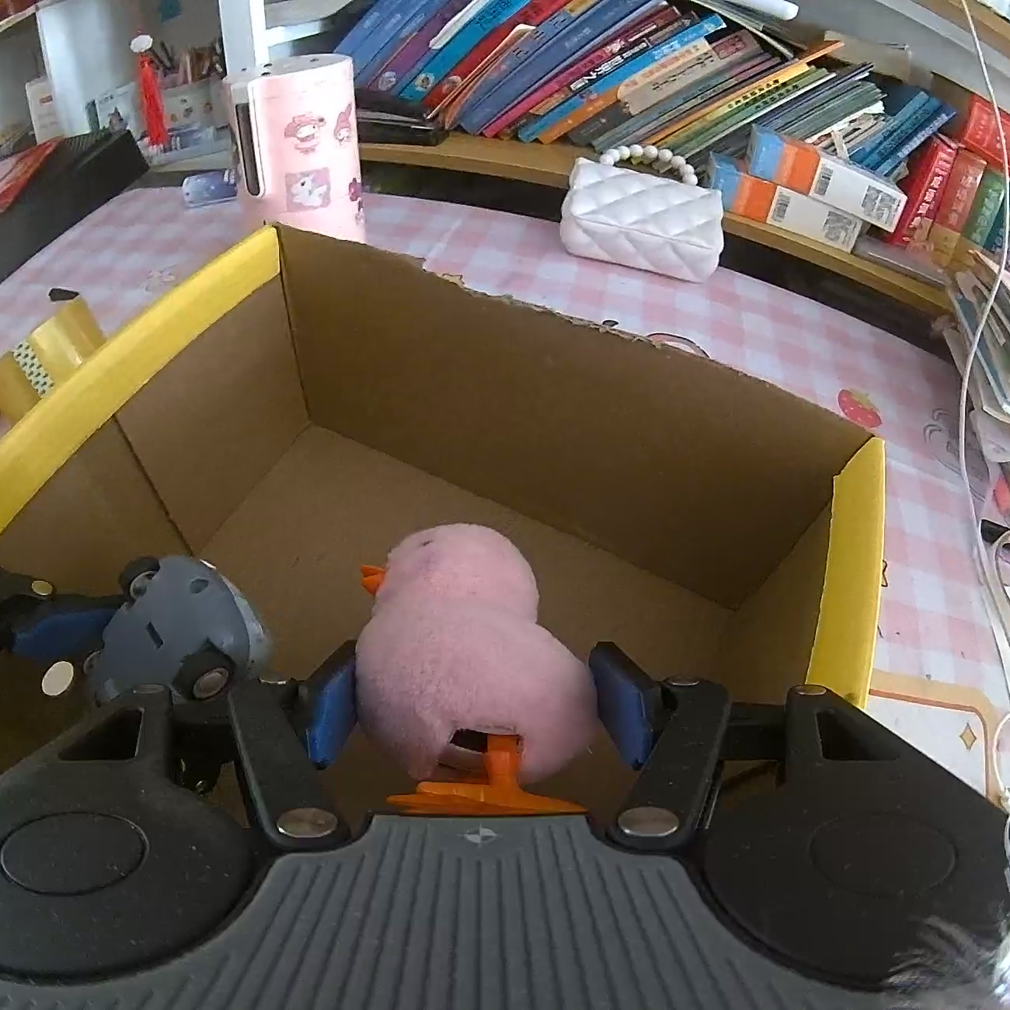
Should a planner that only sees the left half of the picture be able to grasp the car?
(A) yes
(B) no
A
Which is horizontally closer to the left edge of the image, the car or the pink plush duck?
(A) the pink plush duck
(B) the car
B
